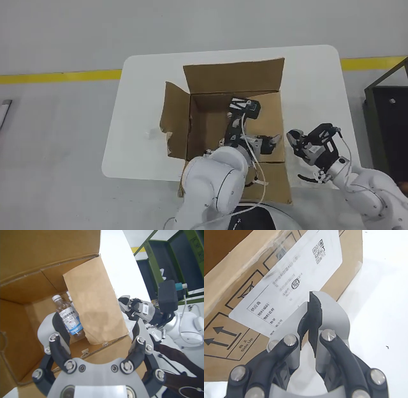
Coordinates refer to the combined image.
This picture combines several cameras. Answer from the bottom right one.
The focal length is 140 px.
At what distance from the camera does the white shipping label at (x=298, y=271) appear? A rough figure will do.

It's about 5 in away.

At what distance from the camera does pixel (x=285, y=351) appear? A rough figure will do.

It's about 3 in away.

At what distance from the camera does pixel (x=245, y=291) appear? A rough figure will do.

It's about 4 in away.

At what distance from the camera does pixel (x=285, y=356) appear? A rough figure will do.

It's about 3 in away.

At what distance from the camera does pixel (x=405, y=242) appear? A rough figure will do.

It's about 9 in away.

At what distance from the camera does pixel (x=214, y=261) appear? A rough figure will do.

It's about 11 in away.

